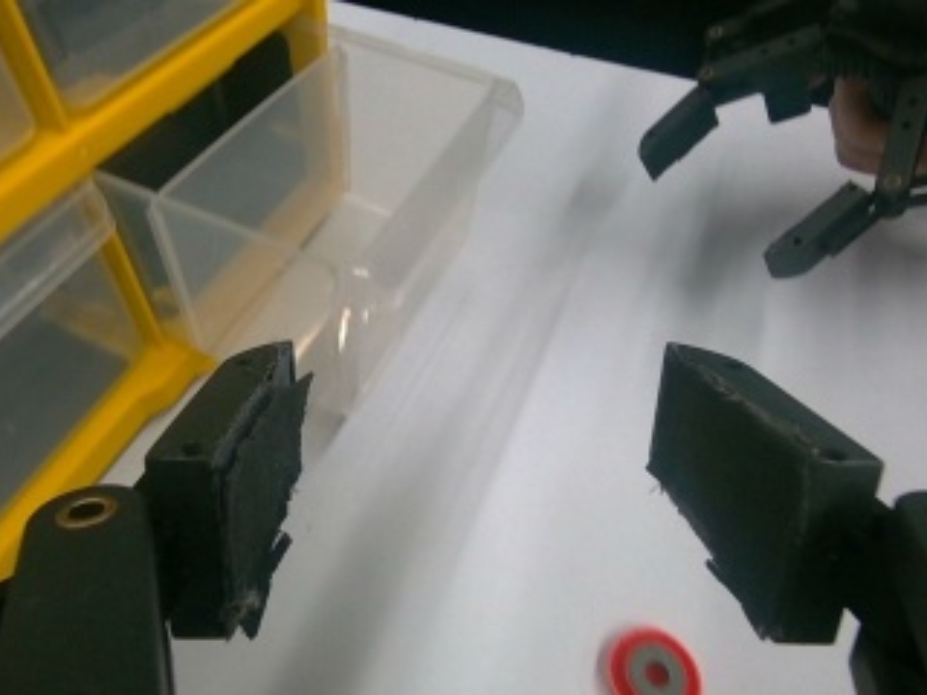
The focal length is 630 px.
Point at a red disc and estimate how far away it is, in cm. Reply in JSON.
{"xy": [650, 667], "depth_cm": 19.9}
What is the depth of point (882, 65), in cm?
24.5
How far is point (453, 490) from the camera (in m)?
0.241
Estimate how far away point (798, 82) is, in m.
0.275
